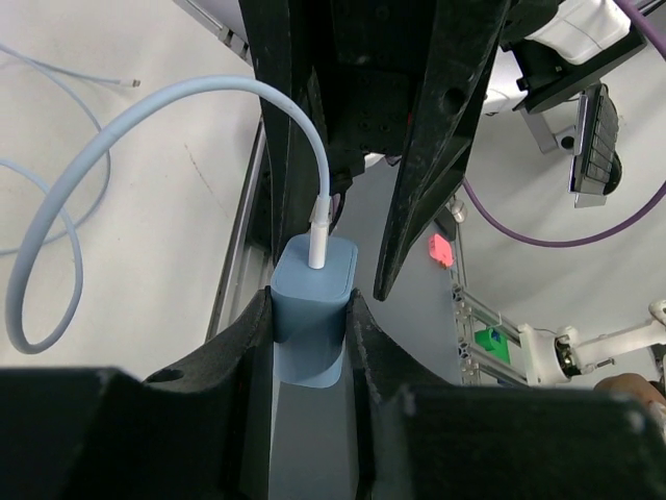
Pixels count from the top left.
The depth of pixel (446, 273) is 851 mm.
As for pixel (137, 209) and pixel (348, 69), the farther away is pixel (137, 209).
The camera sees pixel (151, 333) at a depth of 379 mm.
Comparing how far pixel (662, 272) and pixel (388, 26) are from the camera, the nearer is pixel (388, 26).
In this image, the depth of pixel (224, 369) is roughly 79 mm.
Straight-line distance, pixel (446, 273) to pixel (137, 209): 626 mm.
Measured in 3D, the distance from pixel (151, 333) to pixel (348, 69) is 315 mm.
Straight-line distance, pixel (388, 26) to pixel (662, 272): 1393 mm.
